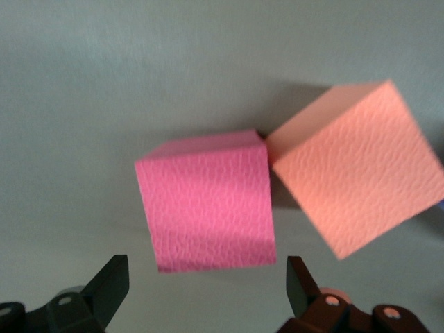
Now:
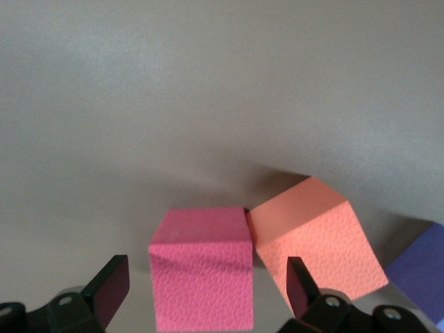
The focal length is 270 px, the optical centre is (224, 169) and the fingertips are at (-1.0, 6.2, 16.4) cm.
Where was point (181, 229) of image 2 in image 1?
[178, 149]
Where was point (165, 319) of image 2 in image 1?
[166, 257]
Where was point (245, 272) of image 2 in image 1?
[260, 188]
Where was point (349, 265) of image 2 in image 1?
[399, 172]
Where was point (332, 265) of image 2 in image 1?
[375, 175]
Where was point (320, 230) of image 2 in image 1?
[355, 128]
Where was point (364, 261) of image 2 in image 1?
[419, 165]
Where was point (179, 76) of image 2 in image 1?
out of view
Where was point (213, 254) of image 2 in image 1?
[218, 167]
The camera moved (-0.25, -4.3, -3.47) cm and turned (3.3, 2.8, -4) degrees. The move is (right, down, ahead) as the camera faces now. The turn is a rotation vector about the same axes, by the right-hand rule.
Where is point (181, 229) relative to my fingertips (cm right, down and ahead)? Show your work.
In image 1: (178, 149)
Lens distortion: small
Without the rotation = (178, 149) rotated by (-3.3, -2.8, 4) degrees = (165, 161)
Shift in y = 161 - 229 = -68 px
Pixels from centre = 161 - 169 = -8 px
Depth = (focal length × move down - pixels from centre × move ahead) / shift = (270 × (-4.3) - (-8) × (-3.47)) / (-68) = (-1161 - 27.76) / (-68) = -1188.76 / (-68) = 17.5 cm
Right of the camera = (x - centre x) × depth / focal length = (181 - 224) × 17.5 / 270 = -2.8 cm
Down from the camera = (y - centre y) × depth / focal length = (229 - 169) × 17.5 / 270 = 3.9 cm
From the fingertips = (right, down, depth) - fingertips = (-2.8, 3.9, 17.5) - (-1.0, 6.2, 16.4) = (-1.8, -2.3, 1.1) cm
Between the fingers? no
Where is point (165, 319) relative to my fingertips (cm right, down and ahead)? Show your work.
In image 1: (166, 257)
Lens distortion: small
Without the rotation = (166, 257) rotated by (-3.3, -2.8, 4) degrees = (144, 271)
Shift in y = 271 - 319 = -48 px
Pixels from centre = 271 - 169 = 102 px
Depth = (focal length × move down - pixels from centre × move ahead) / shift = (270 × (-4.3) - 102 × (-3.47)) / (-48) = (-1161 - (-353.94)) / (-48) = -807.06 / (-48) = 16.8 cm
Right of the camera = (x - centre x) × depth / focal length = (165 - 224) × 16.8 / 270 = -3.7 cm
Down from the camera = (y - centre y) × depth / focal length = (319 - 169) × 16.8 / 270 = 9.3 cm
From the fingertips = (right, down, depth) - fingertips = (-3.7, 9.3, 16.8) - (-1.0, 6.2, 16.4) = (-2.7, 3.1, 0.4) cm
Between the fingers? no
